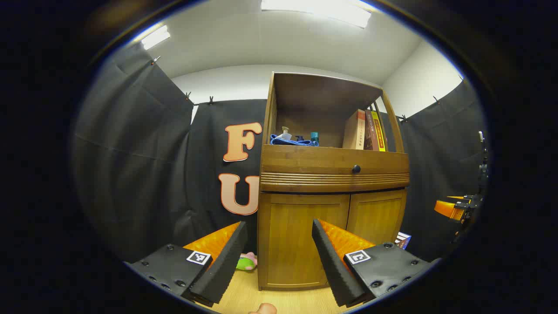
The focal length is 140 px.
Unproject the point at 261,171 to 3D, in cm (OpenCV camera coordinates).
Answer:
(-4.8, 3.9, 39.3)

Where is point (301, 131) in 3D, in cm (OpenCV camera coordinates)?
(13.8, -18.9, 83.2)

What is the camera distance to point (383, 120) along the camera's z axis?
0.947 m

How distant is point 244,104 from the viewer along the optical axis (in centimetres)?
107.3

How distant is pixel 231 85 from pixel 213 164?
4.885 ft

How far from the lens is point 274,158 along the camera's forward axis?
1.316ft

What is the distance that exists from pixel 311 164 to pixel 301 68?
8.084 feet

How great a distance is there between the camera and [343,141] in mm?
751

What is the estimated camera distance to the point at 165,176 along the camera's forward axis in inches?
26.05

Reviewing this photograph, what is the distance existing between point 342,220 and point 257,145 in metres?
0.740

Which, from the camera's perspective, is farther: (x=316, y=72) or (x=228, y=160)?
(x=316, y=72)

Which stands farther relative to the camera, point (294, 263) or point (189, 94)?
point (189, 94)

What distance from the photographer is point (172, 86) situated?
0.684m

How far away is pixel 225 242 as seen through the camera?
0.310 feet

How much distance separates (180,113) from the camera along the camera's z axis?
0.841 m

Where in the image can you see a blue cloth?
[283,141]

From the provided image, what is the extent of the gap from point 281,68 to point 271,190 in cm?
247.0

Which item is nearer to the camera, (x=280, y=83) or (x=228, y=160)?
(x=280, y=83)
